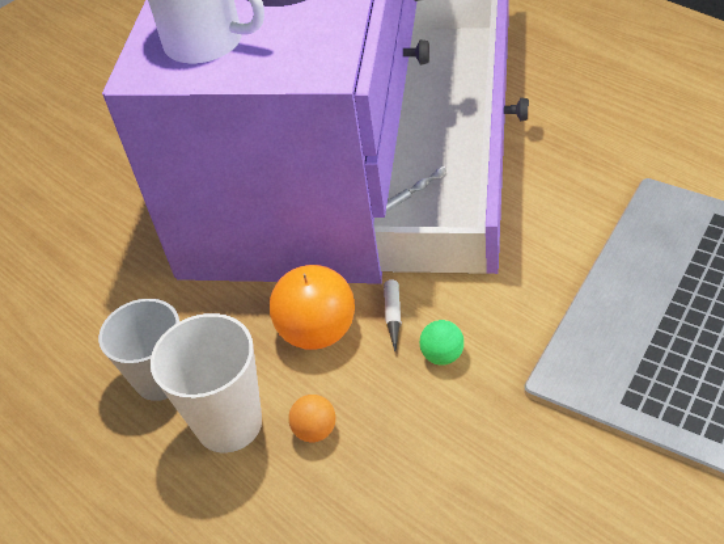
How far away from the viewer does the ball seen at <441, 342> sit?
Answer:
35.7 in
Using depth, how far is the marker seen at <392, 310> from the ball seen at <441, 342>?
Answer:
3.2 in
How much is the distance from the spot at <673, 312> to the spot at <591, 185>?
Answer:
7.9 in
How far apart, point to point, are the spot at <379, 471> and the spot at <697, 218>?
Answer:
16.9 in
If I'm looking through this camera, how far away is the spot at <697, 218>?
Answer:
39.6 in
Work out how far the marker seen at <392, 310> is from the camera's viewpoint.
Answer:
38.2 in
